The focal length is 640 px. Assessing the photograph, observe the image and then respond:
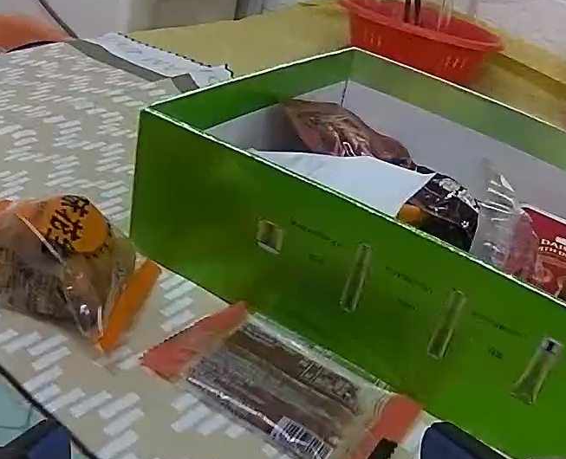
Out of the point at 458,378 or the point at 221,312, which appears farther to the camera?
the point at 221,312

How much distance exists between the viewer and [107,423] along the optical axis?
0.205 metres

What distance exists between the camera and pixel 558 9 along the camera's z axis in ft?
2.202

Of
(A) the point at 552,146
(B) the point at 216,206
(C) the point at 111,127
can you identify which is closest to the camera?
(B) the point at 216,206

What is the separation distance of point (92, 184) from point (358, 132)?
0.165m

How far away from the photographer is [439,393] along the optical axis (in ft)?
0.757

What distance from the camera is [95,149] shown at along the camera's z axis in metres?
0.378

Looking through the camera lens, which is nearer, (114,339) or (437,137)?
(114,339)

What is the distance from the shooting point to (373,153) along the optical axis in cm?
38.1

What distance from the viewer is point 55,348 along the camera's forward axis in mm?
230

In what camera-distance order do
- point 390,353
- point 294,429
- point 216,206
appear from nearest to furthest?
point 294,429, point 390,353, point 216,206

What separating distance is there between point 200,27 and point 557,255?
0.480 meters

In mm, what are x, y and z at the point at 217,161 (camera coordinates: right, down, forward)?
(-25, -26, 248)

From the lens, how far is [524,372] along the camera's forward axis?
208 mm

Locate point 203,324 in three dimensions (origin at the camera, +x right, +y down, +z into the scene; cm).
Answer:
(-3.2, 3.8, 25.5)

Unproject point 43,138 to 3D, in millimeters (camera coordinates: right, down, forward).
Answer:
(-146, -57, 376)

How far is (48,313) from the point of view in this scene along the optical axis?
236 mm

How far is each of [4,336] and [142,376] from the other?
0.057 meters

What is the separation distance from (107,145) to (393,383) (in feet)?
0.771

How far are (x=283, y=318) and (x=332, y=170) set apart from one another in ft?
0.233

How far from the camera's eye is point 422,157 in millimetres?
420

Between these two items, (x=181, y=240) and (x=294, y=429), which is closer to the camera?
(x=294, y=429)

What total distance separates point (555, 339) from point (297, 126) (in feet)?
0.651
